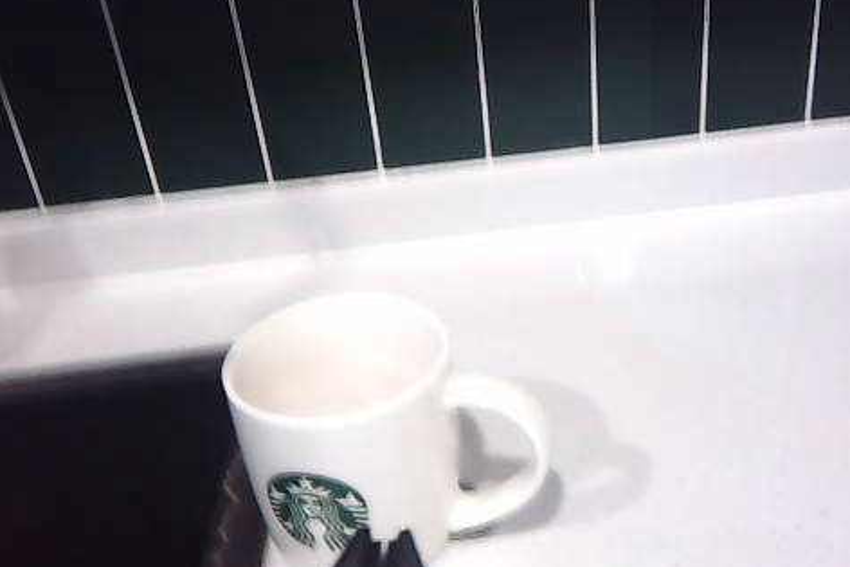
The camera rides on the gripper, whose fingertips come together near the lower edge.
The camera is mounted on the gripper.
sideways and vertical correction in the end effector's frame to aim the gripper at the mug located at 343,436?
left: 4 cm / down: 12 cm
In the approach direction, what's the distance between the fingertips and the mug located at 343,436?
about 14 cm
